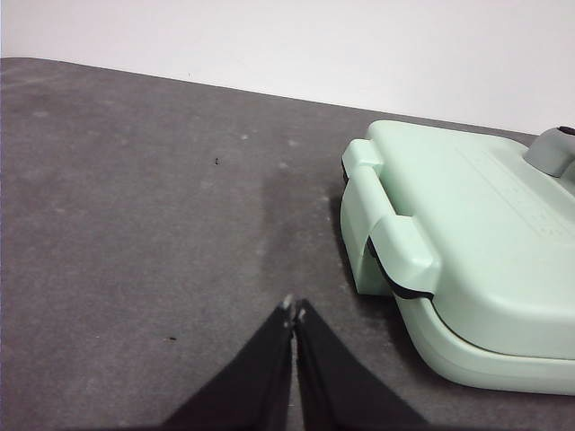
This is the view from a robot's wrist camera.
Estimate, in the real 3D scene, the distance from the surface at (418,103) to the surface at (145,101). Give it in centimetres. Estimated: 46 centimetres.
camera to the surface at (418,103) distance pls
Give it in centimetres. Somewhere near 73 centimetres.
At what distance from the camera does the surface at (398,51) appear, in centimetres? Roughly 67 centimetres from the viewpoint.
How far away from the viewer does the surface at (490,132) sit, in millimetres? About 728 millimetres from the camera.
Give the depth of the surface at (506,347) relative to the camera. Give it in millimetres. The depth is 205 millimetres.
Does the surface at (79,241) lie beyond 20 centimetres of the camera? yep
